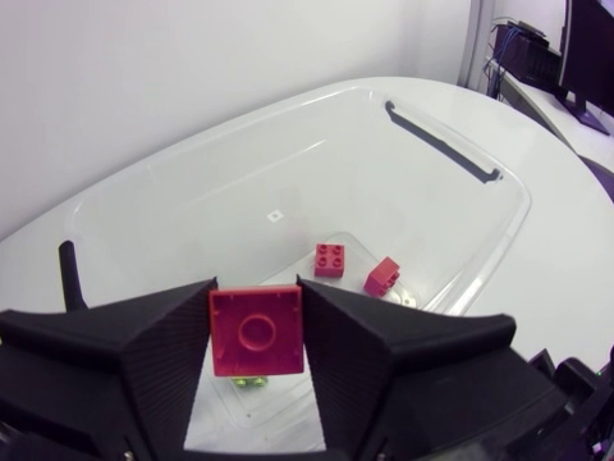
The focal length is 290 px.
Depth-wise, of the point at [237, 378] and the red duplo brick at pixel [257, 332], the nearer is the red duplo brick at pixel [257, 332].
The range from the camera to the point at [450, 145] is 21.5 cm.
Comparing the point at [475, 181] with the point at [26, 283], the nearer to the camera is the point at [475, 181].
